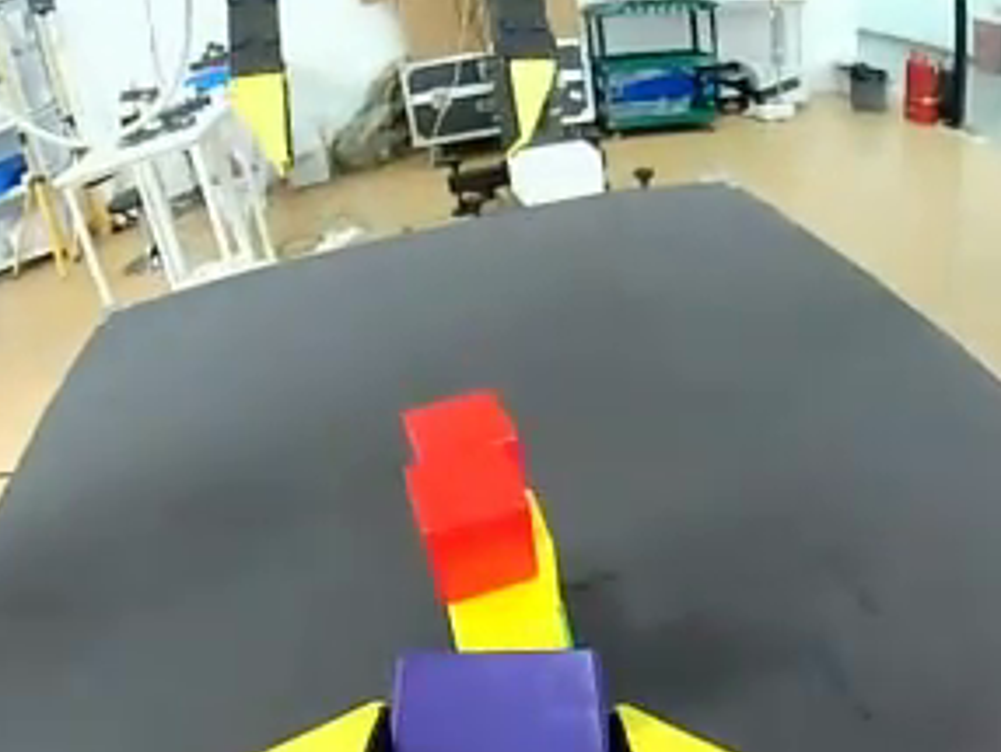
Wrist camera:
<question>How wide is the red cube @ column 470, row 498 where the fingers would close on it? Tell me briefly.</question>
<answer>Width-wise, the red cube @ column 470, row 498 comes in at 3.0 cm.</answer>
